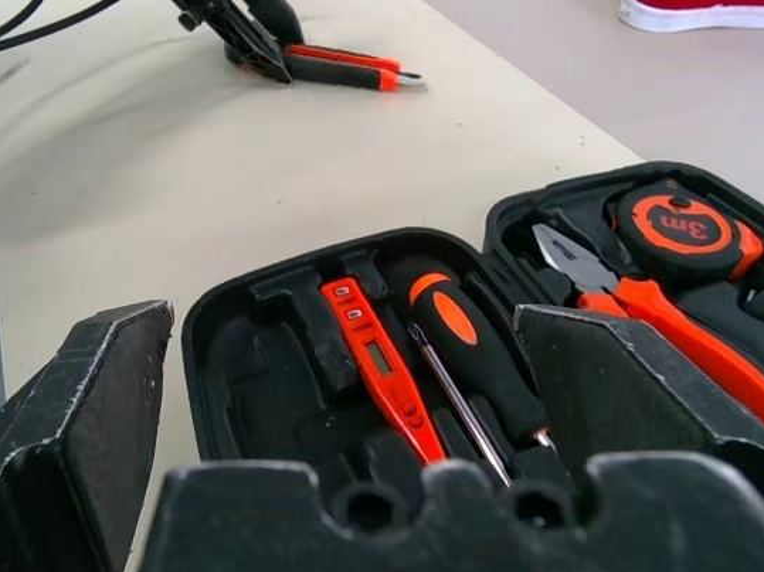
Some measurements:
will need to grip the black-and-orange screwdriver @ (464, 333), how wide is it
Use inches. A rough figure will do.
1

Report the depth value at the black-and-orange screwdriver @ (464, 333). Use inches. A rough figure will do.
9

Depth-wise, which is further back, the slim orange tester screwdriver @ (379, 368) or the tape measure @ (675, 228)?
tape measure

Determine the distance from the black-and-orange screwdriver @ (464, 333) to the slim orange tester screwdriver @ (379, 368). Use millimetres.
39

